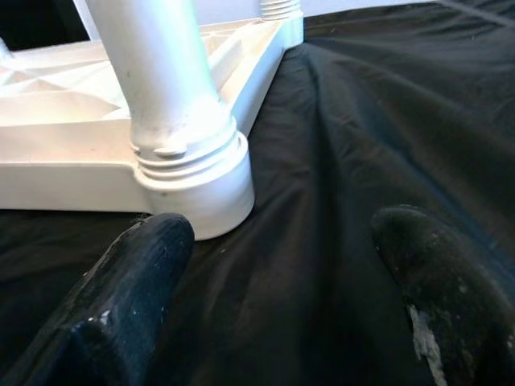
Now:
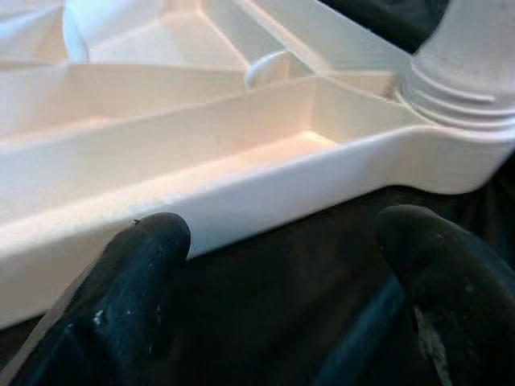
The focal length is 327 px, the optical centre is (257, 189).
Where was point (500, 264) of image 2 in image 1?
on the gripper
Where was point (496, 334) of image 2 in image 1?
on the gripper
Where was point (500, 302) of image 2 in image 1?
on the gripper
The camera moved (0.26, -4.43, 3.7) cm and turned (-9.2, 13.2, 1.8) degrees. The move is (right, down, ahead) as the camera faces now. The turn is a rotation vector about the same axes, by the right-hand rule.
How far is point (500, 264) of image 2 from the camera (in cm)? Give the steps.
Same point in image 1: it moves with the camera, so can't triangulate
Estimated depth ≈ 6.6 cm
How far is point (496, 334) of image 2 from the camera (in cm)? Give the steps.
Same point in image 1: it moves with the camera, so can't triangulate
Estimated depth ≈ 5.9 cm
